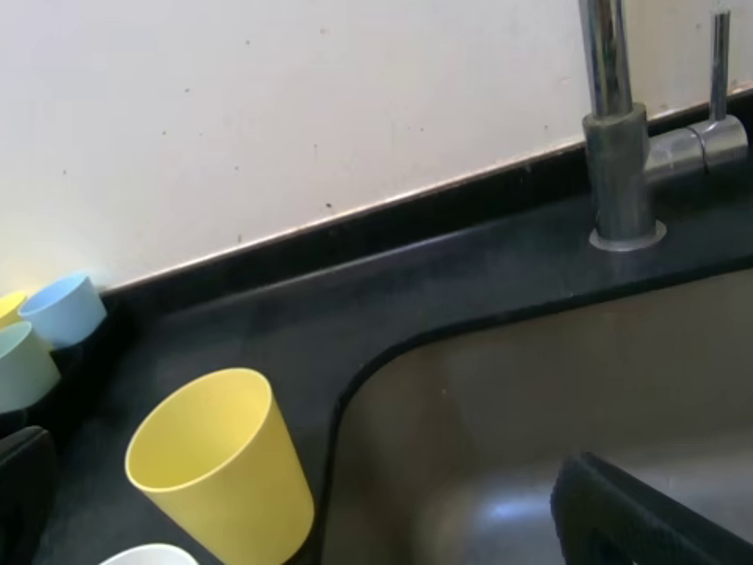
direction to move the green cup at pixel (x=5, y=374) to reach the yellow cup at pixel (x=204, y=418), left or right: right
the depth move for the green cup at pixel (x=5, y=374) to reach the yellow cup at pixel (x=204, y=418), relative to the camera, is closer
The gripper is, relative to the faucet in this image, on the left.
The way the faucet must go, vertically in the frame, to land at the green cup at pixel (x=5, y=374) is down.
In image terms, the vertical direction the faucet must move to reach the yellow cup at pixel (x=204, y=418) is down.
